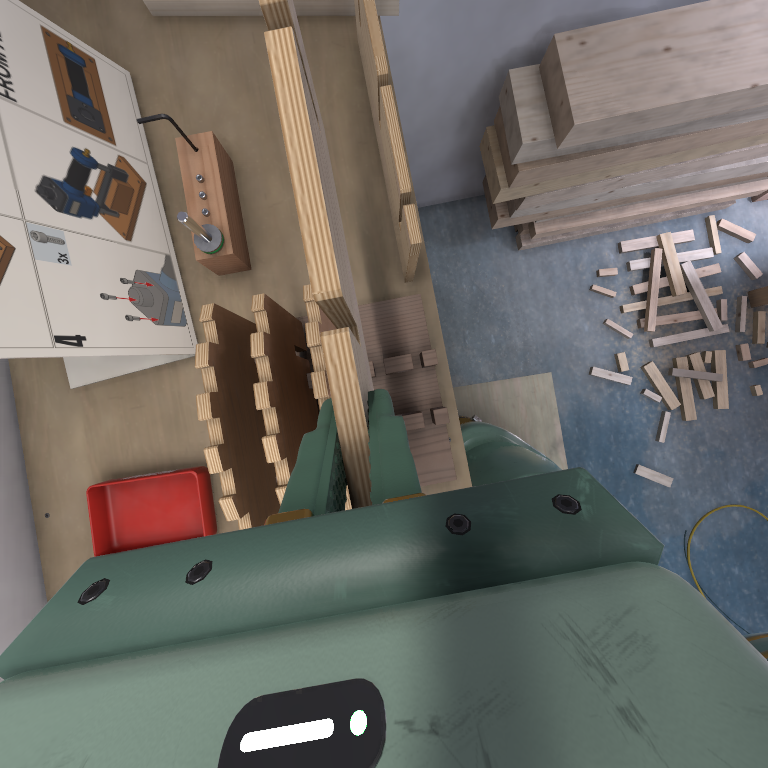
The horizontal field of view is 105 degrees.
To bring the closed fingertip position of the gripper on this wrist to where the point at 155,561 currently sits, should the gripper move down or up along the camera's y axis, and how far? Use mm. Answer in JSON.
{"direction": "down", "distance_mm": 23}

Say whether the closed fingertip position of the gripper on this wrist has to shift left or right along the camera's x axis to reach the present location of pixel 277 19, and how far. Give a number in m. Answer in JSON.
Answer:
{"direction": "left", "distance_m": 0.034}

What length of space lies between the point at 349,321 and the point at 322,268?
44 mm

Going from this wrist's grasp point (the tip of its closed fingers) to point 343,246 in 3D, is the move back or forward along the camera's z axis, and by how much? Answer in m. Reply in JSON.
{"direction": "forward", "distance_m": 0.036}

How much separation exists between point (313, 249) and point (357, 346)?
47 millimetres

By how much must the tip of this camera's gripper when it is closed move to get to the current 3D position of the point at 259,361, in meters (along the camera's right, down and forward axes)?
(-0.099, -0.034, 0.111)

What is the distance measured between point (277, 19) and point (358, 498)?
0.693 feet

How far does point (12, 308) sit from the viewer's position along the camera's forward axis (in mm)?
276

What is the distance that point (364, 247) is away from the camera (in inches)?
16.41

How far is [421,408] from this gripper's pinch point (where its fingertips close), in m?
0.258

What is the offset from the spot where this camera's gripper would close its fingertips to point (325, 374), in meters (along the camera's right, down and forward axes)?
(-0.037, -0.022, 0.098)

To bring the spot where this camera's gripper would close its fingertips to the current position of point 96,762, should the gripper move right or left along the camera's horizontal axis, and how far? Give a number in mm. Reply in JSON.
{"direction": "left", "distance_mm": 21}

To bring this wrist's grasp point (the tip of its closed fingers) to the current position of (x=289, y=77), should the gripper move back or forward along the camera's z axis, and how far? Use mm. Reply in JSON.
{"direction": "back", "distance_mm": 30}

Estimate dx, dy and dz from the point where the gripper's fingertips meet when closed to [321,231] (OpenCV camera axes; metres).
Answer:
(-0.012, -0.075, -0.033)

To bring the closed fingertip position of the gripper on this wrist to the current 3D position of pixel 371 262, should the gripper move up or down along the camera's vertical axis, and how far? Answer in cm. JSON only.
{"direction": "up", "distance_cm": 18.6}

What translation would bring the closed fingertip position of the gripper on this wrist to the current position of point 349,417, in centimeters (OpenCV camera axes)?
(-0.1, 0.0, -3.5)

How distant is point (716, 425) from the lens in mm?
1209

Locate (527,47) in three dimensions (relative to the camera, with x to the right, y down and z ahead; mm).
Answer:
(341, -799, 696)

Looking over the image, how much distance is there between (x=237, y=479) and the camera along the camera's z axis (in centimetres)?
26.7

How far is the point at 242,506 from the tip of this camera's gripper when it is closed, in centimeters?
19.0
